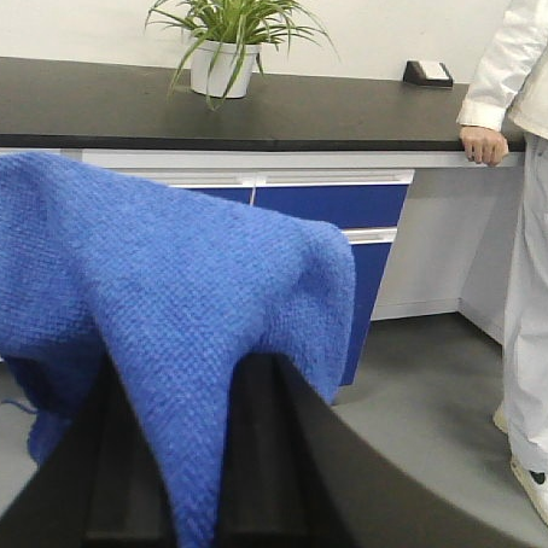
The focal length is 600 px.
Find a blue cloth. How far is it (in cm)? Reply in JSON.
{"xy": [111, 283], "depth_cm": 10.1}
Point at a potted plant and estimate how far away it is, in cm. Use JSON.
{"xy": [225, 30], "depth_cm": 141.9}
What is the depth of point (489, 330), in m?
2.10
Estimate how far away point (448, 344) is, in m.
2.06
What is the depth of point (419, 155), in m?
1.33
